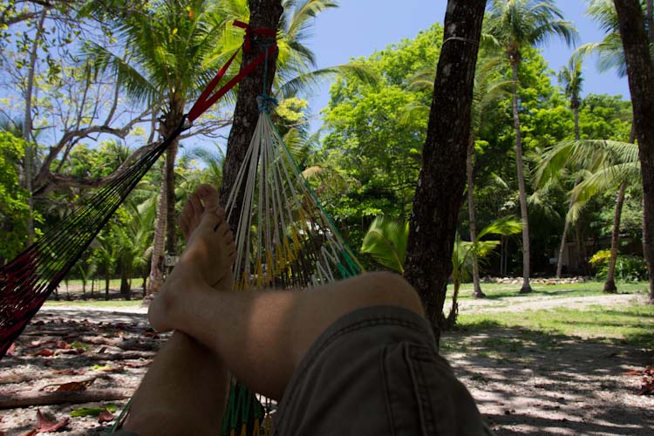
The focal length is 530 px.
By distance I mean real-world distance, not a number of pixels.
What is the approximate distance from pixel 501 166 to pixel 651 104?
45.9 ft

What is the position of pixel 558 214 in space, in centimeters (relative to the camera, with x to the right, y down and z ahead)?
(749, -13, 1703)

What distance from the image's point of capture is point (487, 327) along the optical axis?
5730 mm

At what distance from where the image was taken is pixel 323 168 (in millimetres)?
11102

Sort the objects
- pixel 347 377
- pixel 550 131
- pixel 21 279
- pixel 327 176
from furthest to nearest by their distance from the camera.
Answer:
pixel 550 131 > pixel 327 176 > pixel 21 279 > pixel 347 377

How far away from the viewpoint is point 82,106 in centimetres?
941

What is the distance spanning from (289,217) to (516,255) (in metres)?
17.7

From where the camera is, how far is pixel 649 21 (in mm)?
7465

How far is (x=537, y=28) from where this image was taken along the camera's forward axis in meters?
11.4

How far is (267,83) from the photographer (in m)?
2.13

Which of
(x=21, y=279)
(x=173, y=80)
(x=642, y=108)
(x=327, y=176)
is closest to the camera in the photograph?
(x=21, y=279)

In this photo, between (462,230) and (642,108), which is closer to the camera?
(642,108)

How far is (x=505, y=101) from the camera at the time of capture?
15.8 m

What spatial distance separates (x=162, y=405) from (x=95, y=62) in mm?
7474

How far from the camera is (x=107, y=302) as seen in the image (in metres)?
12.3

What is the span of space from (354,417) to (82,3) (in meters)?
5.76

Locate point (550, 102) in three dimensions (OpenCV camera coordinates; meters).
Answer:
(7.34, -3.79, 17.27)

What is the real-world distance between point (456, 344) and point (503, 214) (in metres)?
13.6

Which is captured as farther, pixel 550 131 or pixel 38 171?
pixel 550 131

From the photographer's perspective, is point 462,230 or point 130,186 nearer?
point 130,186

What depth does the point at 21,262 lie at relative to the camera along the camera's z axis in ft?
5.67

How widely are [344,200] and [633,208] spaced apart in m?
7.86

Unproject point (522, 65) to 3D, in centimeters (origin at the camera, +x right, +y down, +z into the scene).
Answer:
(608, -473, 1634)
